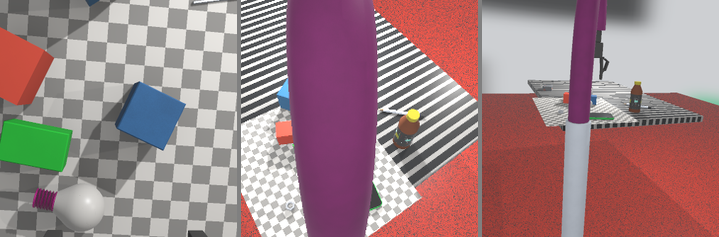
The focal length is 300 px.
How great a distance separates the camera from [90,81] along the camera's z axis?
0.865 feet

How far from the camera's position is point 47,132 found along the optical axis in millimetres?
236

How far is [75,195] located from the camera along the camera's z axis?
9.37 inches

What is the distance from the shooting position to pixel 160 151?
27.2 cm

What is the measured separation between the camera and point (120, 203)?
10.75 inches

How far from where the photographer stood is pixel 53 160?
23.8 cm
